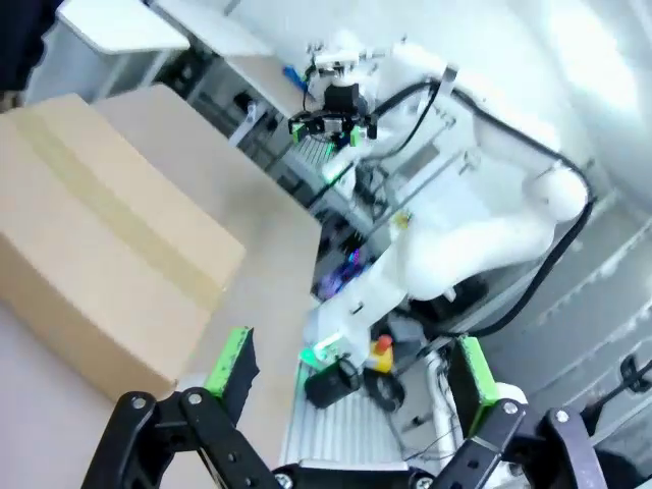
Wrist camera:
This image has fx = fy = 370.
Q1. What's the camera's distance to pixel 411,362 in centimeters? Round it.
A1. 107

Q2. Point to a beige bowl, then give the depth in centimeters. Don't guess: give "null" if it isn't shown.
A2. null

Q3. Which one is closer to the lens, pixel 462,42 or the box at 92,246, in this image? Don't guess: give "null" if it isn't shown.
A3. box at 92,246

